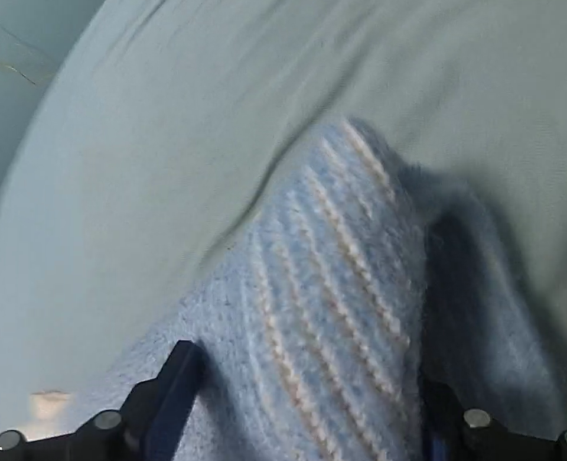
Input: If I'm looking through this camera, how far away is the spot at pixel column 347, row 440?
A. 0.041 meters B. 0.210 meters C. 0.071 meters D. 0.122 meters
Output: C
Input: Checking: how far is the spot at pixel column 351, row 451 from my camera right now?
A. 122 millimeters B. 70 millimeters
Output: B
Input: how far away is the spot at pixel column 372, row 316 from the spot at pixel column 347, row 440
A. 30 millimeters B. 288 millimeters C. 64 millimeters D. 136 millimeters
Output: A
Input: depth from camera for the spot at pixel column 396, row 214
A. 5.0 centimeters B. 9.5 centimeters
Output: B
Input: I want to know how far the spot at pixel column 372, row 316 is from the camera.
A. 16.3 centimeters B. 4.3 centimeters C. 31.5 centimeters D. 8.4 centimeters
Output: D
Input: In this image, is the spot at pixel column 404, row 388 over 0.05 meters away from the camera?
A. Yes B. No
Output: A
